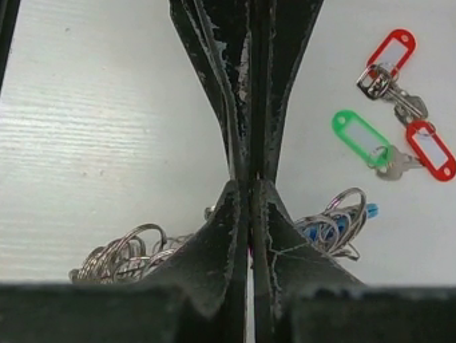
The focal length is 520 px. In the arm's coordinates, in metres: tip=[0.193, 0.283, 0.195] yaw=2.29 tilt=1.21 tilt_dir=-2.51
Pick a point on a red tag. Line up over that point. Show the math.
Red tag: pixel (421, 134)
Going straight down, the gripper lands at: (190, 249)
Gap right in the image ≈ 0.159 m
Gap up in the image ≈ 0.080 m
Image right, in the arm's axes = (cos(yaw), sin(yaw)) = (cos(2.29), sin(2.29)) = (-0.659, 0.752)
Image up, in the arm's axes = (-sin(yaw), cos(yaw)) = (-0.752, -0.659)
Move = gap right × image right + gap up × image up = 0.159 × (-0.659, 0.752) + 0.080 × (-0.752, -0.659) = (-0.165, 0.067) m
Target = tip + move = (0.193, 0.283) + (-0.165, 0.067) = (0.028, 0.350) m
Distance to move = √((-0.165)² + 0.067²) = 0.178 m
Lined up already (within 0.02 m)? 0.178 ≥ 0.02, so no
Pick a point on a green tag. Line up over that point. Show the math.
Green tag: pixel (353, 129)
Going straight down, the gripper lands at: (190, 249)
Gap right in the image ≈ 0.109 m
Gap up in the image ≈ 0.082 m
Image right, in the arm's axes = (cos(yaw), sin(yaw)) = (cos(2.29), sin(2.29)) = (-0.659, 0.752)
Image up, in the arm's axes = (-sin(yaw), cos(yaw)) = (-0.752, -0.659)
Move = gap right × image right + gap up × image up = 0.109 × (-0.659, 0.752) + 0.082 × (-0.752, -0.659) = (-0.133, 0.028) m
Target = tip + move = (0.193, 0.283) + (-0.133, 0.028) = (0.060, 0.311) m
Distance to move = √((-0.133)² + 0.028²) = 0.136 m
Lined up already (within 0.02 m)? 0.136 ≥ 0.02, so no
